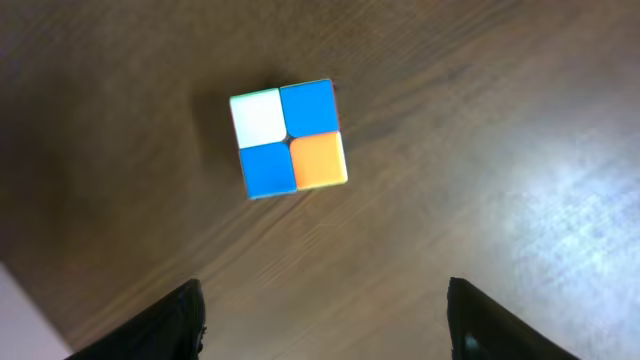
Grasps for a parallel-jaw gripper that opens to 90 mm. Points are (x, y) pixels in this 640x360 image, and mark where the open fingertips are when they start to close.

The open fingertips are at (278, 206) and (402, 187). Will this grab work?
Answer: No

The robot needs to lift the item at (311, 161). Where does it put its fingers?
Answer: [[235, 150], [358, 128]]

